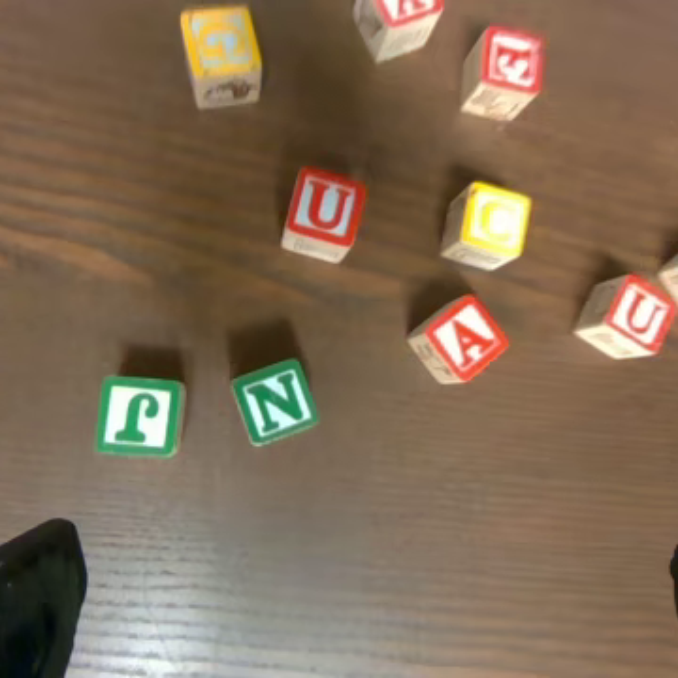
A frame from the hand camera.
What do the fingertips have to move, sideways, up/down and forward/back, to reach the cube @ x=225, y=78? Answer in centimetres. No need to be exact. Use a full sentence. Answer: I can touch the cube @ x=225, y=78 with my fingertips by moving 6 cm to the left, 6 cm up and 22 cm forward.
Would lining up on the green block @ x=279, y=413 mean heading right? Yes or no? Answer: No
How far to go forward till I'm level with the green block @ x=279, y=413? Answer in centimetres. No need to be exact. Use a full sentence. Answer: In the pointing direction, the distance still to close between the jaws and the green block @ x=279, y=413 is 14 cm.
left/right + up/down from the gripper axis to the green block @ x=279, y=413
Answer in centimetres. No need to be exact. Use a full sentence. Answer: In the gripper's own frame, pointing the fingers straight at the green block @ x=279, y=413 calls for a shift of 4 cm to the left and 7 cm down.
